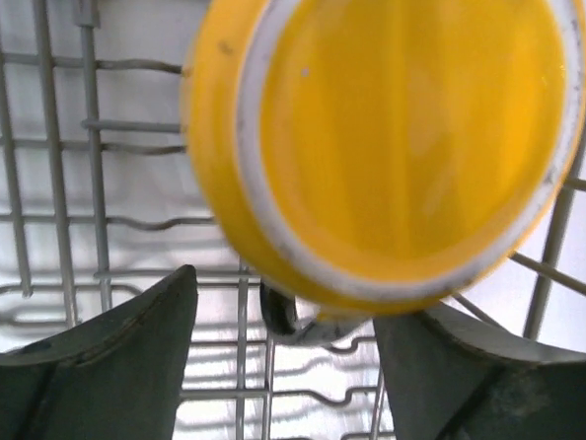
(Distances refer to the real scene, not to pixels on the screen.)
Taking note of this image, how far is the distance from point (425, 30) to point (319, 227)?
38 millimetres

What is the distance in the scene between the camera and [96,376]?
0.071 metres

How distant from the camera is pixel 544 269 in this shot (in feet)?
0.427

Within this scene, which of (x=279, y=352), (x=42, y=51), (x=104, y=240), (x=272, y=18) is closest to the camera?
(x=272, y=18)

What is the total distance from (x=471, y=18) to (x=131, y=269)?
147mm

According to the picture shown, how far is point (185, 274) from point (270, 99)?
3.60 inches

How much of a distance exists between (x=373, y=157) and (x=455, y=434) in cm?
5.7

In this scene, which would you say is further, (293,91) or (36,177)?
(36,177)

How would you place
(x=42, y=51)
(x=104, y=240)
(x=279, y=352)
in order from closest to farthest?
(x=42, y=51) → (x=104, y=240) → (x=279, y=352)

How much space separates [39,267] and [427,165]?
155 mm

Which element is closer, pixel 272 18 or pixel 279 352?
pixel 272 18

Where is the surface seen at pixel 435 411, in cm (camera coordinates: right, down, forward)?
(3.2, 4.3, 8.4)

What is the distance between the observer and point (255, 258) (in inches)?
2.86

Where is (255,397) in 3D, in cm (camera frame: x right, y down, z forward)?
(-1.9, 8.8, 18.8)

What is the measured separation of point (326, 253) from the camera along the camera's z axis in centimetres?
7.1

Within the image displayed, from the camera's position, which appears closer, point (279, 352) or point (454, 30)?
point (454, 30)

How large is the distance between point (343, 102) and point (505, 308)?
187 mm

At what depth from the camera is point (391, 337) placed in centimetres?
12.0

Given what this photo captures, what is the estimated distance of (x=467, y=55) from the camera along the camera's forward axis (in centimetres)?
6.7

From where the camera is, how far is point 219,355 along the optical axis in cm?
17.8

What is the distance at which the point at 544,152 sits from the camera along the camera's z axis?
0.246 ft

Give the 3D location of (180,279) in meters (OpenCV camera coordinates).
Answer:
(-0.038, 0.020, 0.128)

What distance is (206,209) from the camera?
0.525 ft
